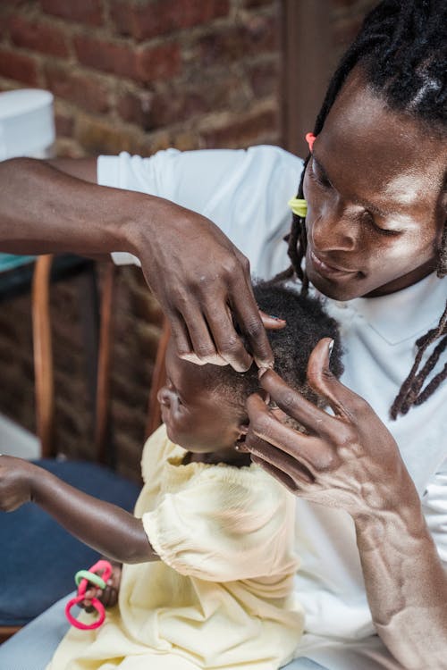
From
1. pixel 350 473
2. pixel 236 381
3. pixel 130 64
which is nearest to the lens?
pixel 350 473

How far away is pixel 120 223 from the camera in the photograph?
3.29ft

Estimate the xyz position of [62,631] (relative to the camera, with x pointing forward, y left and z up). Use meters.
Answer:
(1.15, 0.21, -0.39)

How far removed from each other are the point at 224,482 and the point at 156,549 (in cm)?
11

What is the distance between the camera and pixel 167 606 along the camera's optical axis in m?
1.08

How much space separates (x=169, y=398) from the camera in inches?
40.3

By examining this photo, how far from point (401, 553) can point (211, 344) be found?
29cm

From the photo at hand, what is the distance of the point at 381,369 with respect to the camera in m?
1.08

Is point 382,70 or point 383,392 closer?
point 382,70

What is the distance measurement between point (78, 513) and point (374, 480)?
370mm

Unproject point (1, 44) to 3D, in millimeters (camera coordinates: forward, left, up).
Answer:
(1956, 501, 656)

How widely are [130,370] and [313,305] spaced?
102 centimetres

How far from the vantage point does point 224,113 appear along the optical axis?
1.80m

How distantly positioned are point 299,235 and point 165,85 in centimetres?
72

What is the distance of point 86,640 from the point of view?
110 centimetres

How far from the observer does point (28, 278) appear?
1753mm

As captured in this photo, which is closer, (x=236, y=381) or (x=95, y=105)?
(x=236, y=381)

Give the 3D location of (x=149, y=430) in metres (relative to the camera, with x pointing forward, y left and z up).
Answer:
(1.54, 0.13, -0.17)

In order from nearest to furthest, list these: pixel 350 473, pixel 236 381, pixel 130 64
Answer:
pixel 350 473, pixel 236 381, pixel 130 64

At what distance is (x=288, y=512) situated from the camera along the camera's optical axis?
1.02 meters

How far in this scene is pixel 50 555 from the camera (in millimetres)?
1387

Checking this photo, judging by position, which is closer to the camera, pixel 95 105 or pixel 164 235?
pixel 164 235

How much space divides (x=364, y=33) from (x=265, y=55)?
89 centimetres
